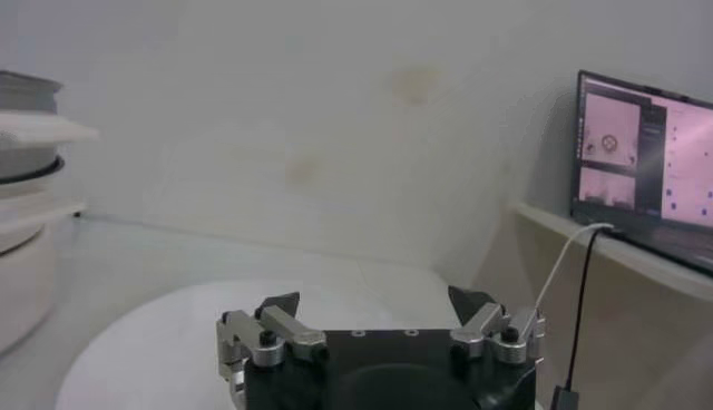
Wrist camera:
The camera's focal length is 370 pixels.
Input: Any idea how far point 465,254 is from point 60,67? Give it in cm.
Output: 74.8 centimetres.
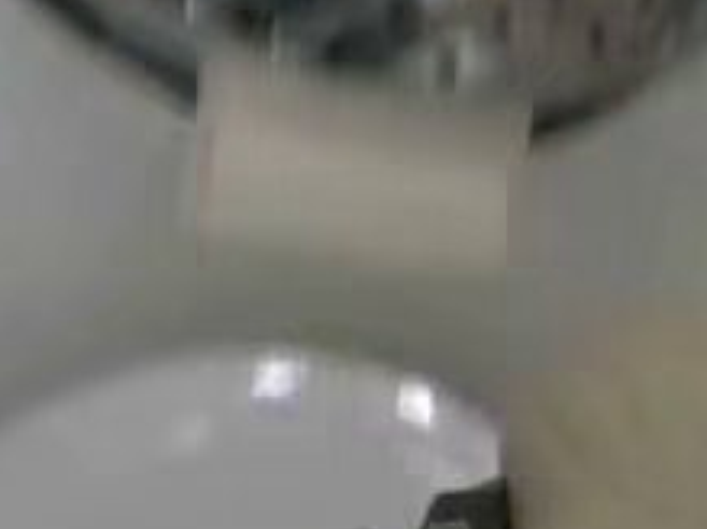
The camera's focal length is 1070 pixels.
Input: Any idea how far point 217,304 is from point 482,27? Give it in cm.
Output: 18.2 centimetres.
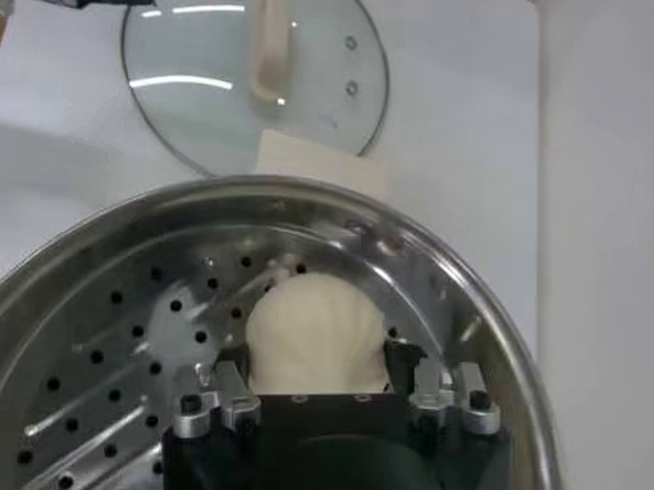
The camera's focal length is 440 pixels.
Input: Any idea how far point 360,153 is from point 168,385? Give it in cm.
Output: 32.8 centimetres.
